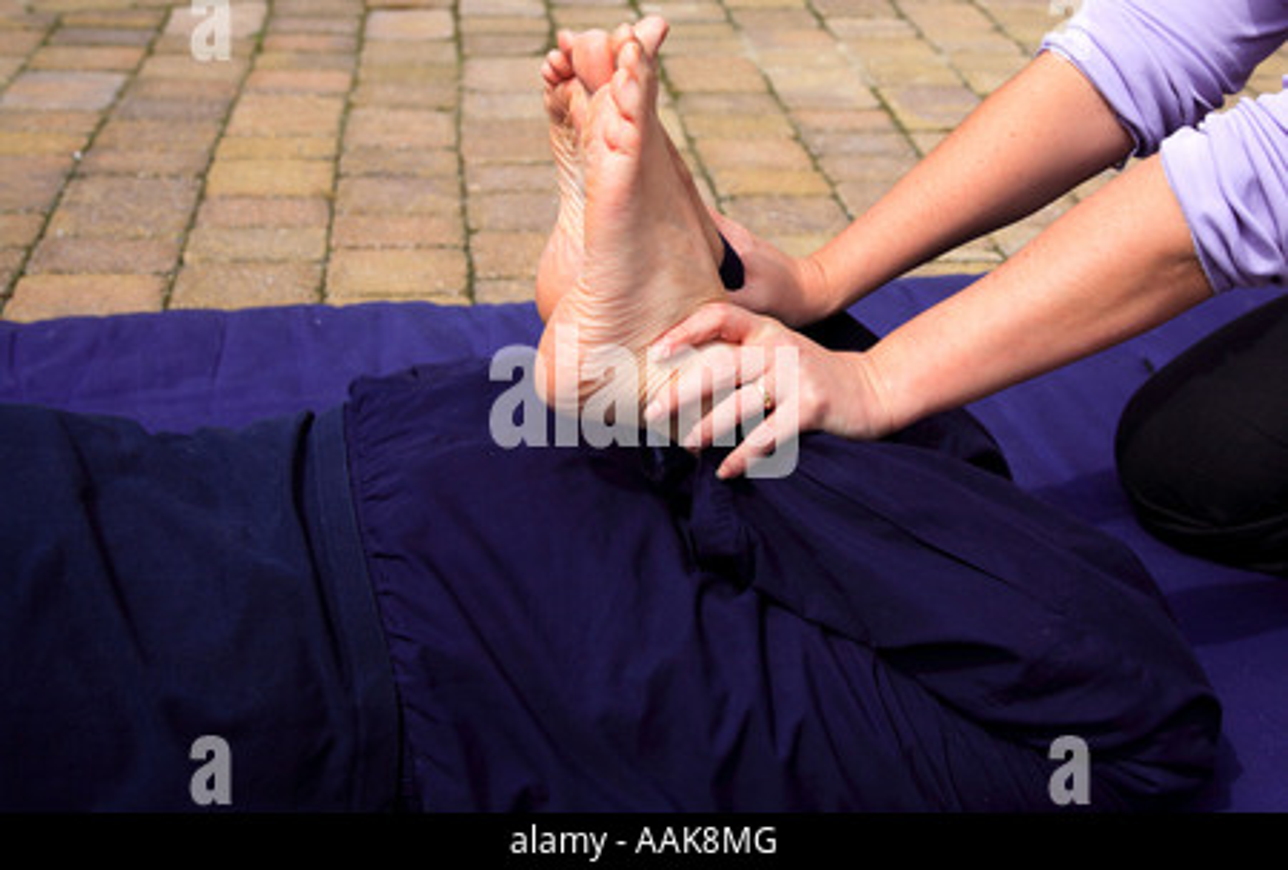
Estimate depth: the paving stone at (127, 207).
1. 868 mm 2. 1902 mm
2

